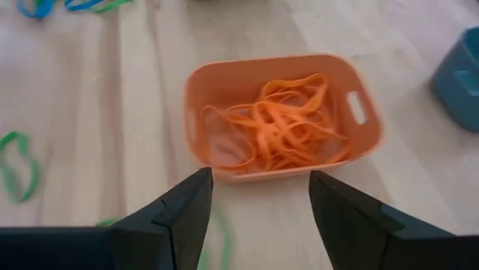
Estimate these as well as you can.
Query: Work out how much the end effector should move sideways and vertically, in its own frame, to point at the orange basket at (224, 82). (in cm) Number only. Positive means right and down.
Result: -2.6, -2.2
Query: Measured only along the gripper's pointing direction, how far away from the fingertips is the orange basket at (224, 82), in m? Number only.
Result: 0.137
